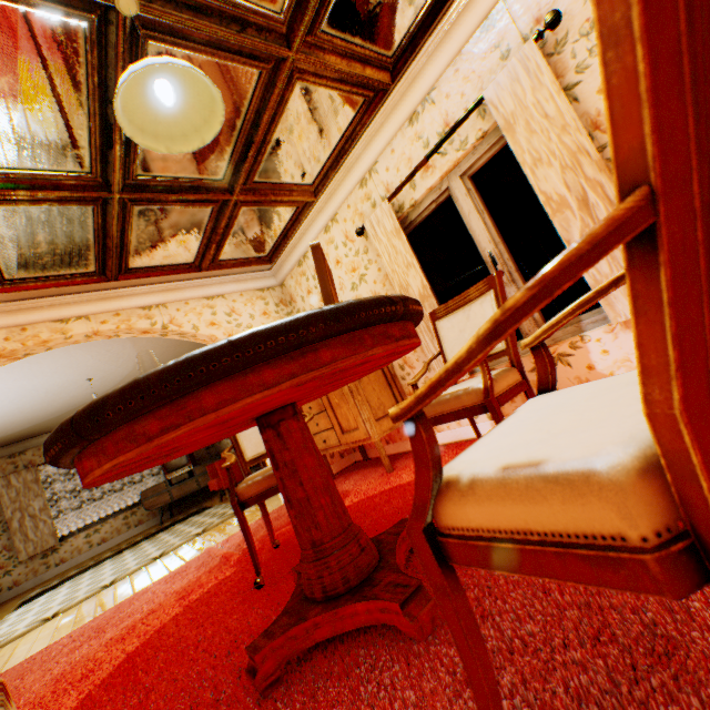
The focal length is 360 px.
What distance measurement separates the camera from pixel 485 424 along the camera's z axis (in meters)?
3.43

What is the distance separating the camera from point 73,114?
2.20 metres

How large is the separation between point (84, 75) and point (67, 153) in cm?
60

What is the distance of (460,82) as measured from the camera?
2793 mm

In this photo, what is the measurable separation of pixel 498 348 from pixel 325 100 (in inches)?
95.4

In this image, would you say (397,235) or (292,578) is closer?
(292,578)

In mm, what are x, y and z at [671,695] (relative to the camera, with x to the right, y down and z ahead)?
(697, 748, 781)

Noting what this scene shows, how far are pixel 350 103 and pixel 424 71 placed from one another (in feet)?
2.13

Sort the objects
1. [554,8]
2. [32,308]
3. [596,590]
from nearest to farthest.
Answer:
[596,590], [554,8], [32,308]

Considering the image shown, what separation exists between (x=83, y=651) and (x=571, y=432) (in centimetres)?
363

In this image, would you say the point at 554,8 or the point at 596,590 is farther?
the point at 554,8

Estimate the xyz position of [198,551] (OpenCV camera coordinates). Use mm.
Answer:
(-1838, 2305, 4156)

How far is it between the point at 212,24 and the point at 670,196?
2.65 metres

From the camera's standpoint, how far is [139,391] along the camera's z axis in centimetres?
90

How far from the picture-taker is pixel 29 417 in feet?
23.5

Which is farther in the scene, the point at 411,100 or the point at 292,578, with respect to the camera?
the point at 411,100

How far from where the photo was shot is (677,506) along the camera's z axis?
0.44m

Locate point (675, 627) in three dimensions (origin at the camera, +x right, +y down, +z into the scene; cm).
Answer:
(81, 69, 90)

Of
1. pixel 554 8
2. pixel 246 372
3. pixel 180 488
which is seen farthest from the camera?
pixel 180 488

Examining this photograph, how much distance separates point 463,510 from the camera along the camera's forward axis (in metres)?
0.66

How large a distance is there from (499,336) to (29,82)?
289 cm

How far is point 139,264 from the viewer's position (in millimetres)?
3910

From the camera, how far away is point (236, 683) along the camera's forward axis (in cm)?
145
